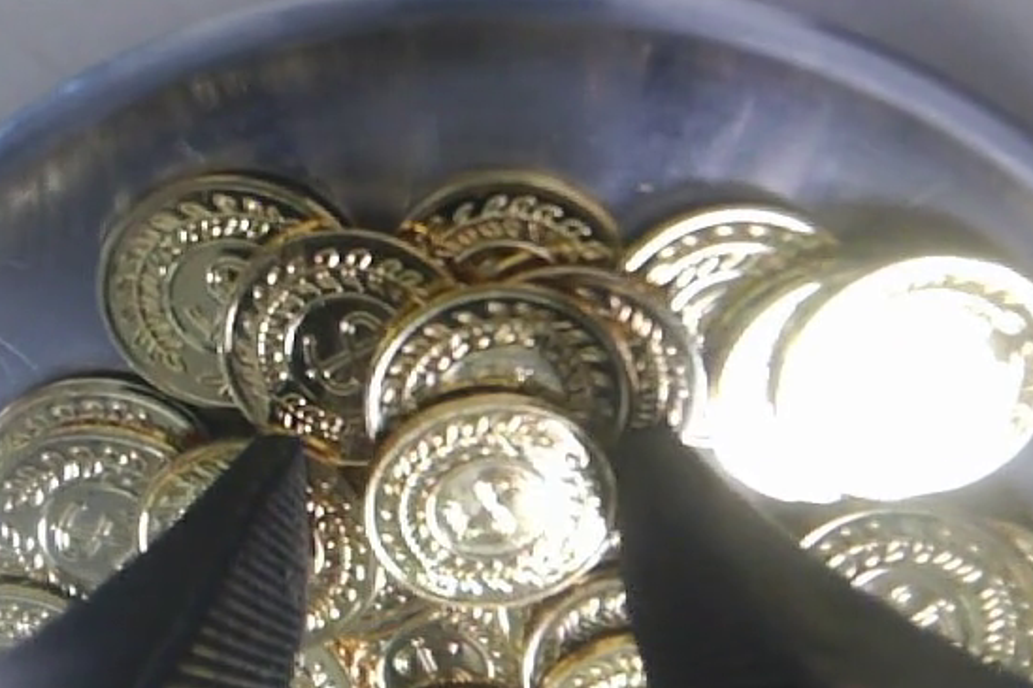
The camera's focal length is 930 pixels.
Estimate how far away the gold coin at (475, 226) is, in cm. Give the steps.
True size: about 2.4 cm
Edges: (404, 236), (604, 210)
Size in pixels = sqrt((604 - 404)^2 + (236 - 210)^2) = 202 px
Depth = focal length * true size / size in pixels = 930 * 2.4 / 202 = 11.0 cm
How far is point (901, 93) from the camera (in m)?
0.105
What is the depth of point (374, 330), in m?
0.111
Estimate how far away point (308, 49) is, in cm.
10.6
